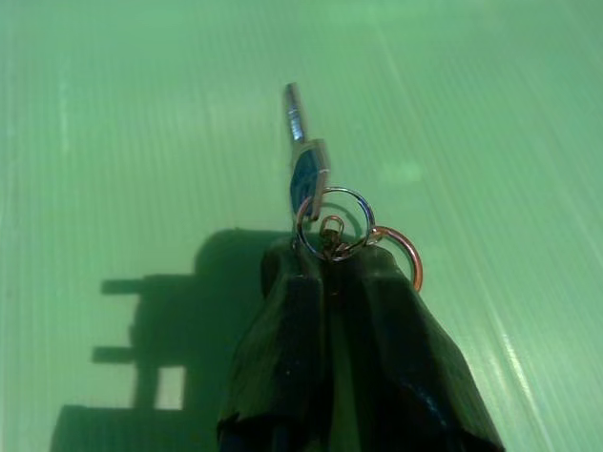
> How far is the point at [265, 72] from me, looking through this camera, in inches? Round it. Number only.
5
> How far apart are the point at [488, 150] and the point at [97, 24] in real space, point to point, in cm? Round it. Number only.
14
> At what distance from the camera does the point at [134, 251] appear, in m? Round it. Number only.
0.11
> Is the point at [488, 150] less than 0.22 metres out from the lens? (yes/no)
yes
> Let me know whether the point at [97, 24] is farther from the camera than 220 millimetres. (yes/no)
no
